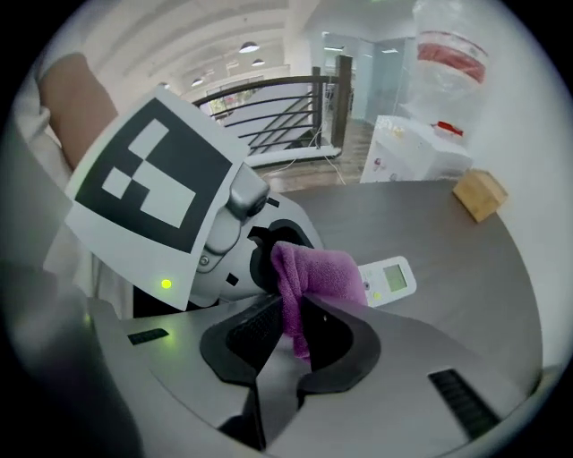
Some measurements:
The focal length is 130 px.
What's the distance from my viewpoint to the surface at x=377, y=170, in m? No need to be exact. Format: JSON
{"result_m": 0.47}
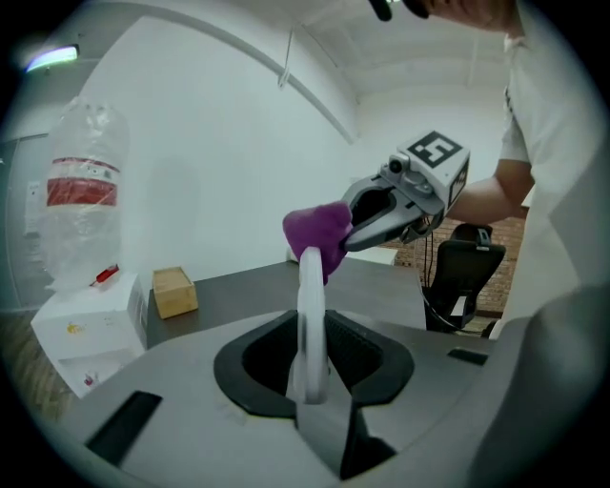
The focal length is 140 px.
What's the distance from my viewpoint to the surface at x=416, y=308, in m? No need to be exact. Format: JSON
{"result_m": 0.40}
